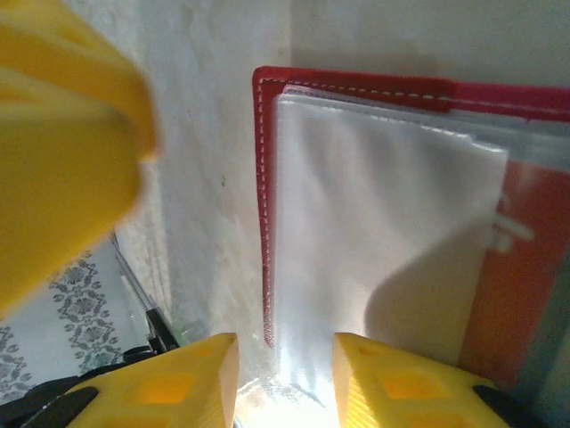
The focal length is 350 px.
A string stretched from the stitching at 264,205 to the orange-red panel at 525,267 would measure 3.3 inches.
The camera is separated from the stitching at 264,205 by 4.9 inches.
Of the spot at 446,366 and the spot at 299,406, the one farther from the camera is the spot at 299,406.
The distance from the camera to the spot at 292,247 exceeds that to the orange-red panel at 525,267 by 2.2 inches.
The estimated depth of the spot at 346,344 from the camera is 3.3 inches.
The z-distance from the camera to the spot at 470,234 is 2.5 inches.
